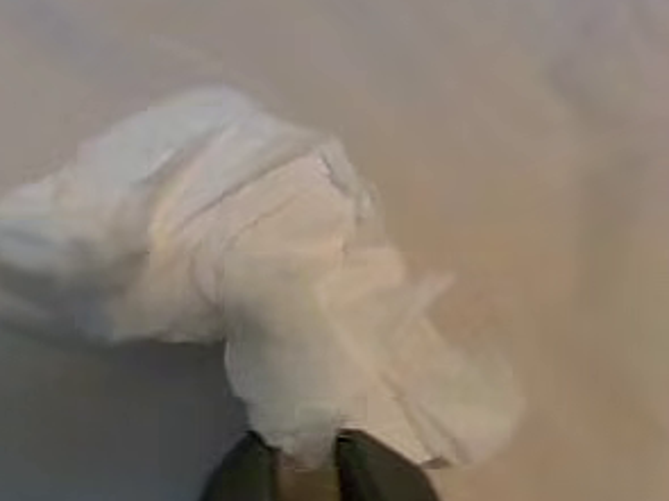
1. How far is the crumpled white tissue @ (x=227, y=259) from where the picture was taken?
9.7 cm.
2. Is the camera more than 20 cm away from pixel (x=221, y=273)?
Nope.
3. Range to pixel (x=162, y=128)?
10.3 cm.
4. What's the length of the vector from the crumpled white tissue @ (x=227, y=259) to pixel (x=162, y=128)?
1.7 cm.
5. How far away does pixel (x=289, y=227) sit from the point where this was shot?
10.1 cm.
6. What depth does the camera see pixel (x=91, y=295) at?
9.4 cm.
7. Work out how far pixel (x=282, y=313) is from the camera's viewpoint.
9.7 cm.
